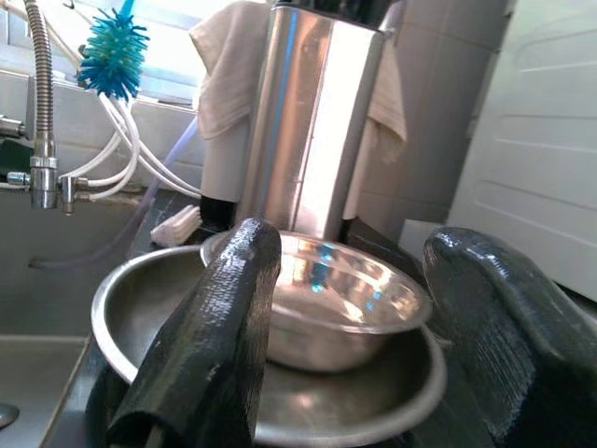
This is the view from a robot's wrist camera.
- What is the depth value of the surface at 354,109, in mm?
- 360 millimeters.
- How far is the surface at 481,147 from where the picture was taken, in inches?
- 19.6 inches.
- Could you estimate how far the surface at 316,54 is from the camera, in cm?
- 33.7 centimeters.
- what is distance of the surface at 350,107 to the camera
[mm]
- 357 millimeters.
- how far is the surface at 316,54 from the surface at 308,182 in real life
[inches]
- 4.6 inches.
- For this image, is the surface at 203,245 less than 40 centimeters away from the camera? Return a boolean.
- True
